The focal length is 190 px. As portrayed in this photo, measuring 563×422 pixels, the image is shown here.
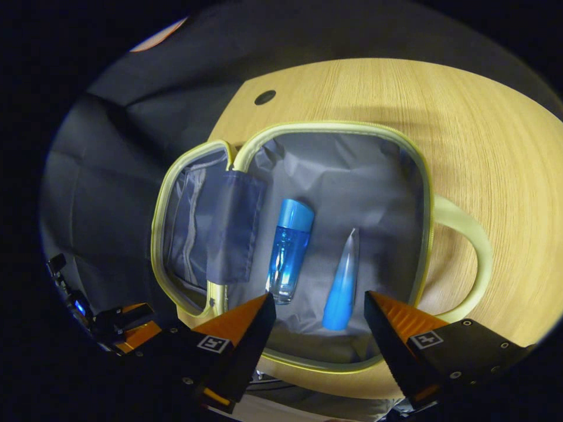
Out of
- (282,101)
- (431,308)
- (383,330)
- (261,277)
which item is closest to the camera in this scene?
(383,330)

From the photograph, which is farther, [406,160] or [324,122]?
[324,122]

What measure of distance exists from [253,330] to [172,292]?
279 mm

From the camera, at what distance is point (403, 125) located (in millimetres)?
200

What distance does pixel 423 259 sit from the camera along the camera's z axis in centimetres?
11.6

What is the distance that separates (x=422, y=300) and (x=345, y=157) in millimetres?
221

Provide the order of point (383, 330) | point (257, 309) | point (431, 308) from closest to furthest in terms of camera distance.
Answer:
point (383, 330) → point (257, 309) → point (431, 308)

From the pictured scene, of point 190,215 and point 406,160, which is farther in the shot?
point 190,215

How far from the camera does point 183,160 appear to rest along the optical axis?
339mm

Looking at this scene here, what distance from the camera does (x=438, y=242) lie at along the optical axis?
158 mm

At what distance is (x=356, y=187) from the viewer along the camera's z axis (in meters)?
0.210

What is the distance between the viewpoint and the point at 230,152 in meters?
0.245

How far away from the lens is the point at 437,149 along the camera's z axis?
0.563 ft

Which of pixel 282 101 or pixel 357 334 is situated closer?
pixel 357 334

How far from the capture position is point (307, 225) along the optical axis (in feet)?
0.745

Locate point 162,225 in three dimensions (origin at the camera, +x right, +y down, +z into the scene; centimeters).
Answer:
(-25.0, 3.2, 33.6)

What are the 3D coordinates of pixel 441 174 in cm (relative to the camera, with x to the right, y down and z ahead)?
(19.3, -5.5, 16.6)

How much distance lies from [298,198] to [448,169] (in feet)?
0.679

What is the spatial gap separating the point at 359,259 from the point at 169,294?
326mm

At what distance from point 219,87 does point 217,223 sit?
477 millimetres

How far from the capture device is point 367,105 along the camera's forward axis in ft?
0.759

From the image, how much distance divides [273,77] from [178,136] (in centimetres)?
37.9

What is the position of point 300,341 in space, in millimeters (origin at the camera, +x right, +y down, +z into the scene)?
(15, 188, 185)
